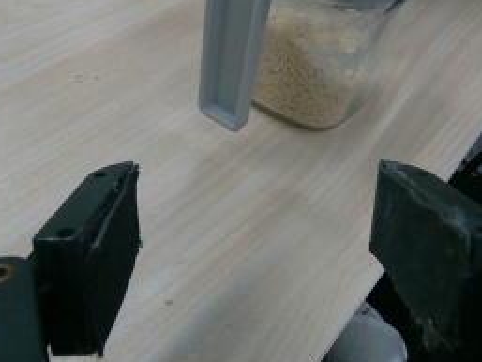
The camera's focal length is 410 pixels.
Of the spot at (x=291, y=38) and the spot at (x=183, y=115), the spot at (x=183, y=115) is lower.
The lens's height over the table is 14 cm.
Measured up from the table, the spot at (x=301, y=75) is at 3 cm.
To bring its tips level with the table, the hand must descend 5 cm.
